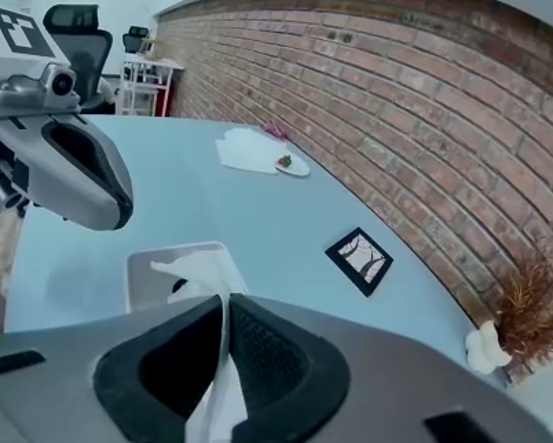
The box located at (147, 270) and point (180, 218) sit about 0.153 m from each other.
The distance from the camera to the box located at (147, 270) is 0.186 m.
Point (271, 169) appears at a camera distance of 0.565 m.
The range from the camera to point (263, 94) is 0.905 m.
Looking through the camera, point (231, 189) is about 0.437 m away.
Of point (186, 68) and point (240, 79), the camera is closer to point (240, 79).
